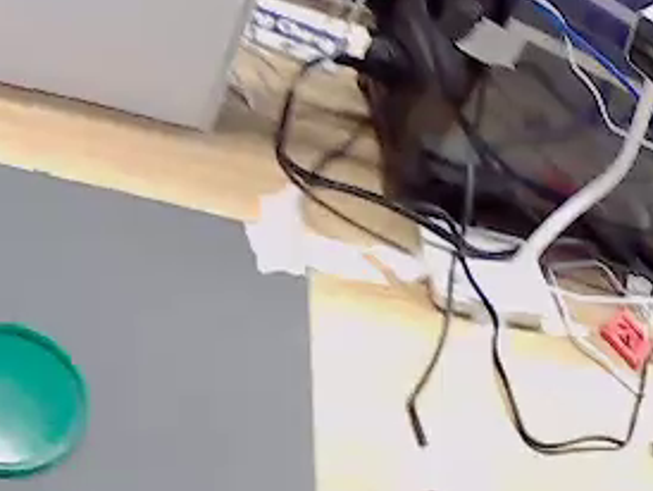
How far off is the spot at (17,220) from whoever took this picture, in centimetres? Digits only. 36.8
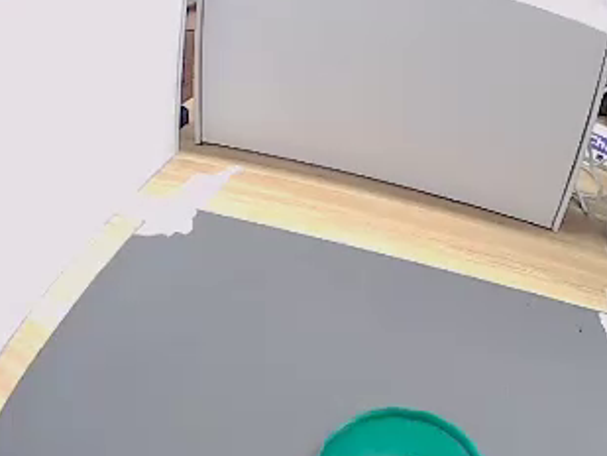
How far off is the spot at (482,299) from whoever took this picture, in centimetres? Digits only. 36.1
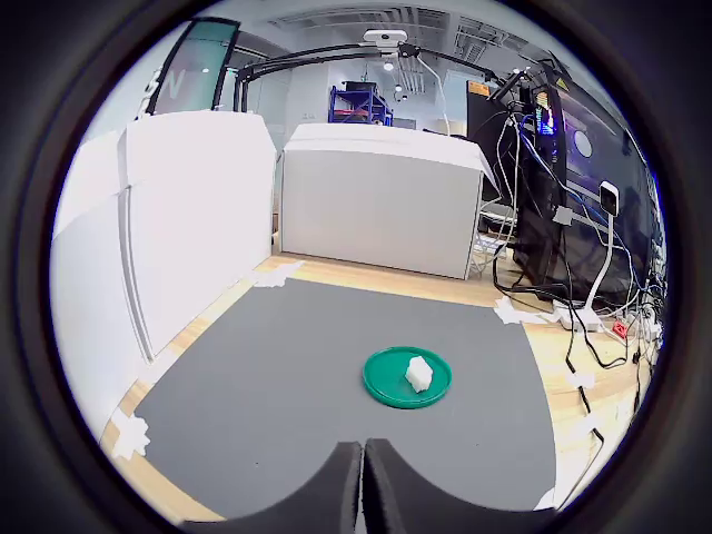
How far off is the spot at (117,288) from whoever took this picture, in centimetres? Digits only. 19.0
